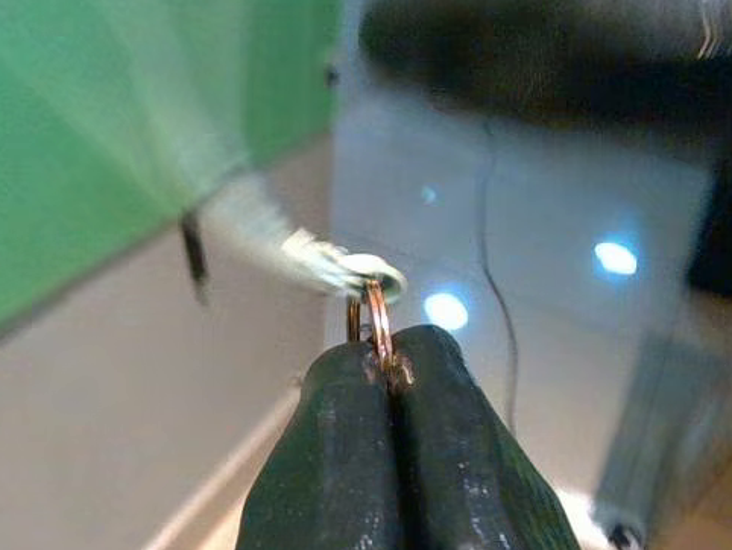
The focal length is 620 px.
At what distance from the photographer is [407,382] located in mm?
79

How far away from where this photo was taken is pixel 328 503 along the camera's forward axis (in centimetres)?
5.8

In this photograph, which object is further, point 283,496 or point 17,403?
point 17,403

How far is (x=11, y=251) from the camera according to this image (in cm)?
43.5

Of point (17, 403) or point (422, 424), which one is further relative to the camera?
point (17, 403)

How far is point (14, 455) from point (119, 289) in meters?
0.168

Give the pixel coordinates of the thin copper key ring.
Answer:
[374, 321]

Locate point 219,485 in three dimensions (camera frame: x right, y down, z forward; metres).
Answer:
(-0.210, 0.301, 0.856)

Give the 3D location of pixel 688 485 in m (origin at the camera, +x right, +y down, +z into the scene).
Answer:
(0.427, 0.280, 0.830)

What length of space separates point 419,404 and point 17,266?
1.504ft

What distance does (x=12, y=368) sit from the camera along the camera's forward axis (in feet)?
1.552

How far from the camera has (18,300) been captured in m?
0.457

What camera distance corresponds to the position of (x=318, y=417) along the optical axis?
6.8 centimetres

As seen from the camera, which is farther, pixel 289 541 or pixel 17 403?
pixel 17 403

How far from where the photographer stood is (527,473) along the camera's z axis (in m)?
0.066

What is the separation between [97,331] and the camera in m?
0.550

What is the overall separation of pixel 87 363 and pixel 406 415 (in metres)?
0.550

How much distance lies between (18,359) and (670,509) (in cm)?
83.5
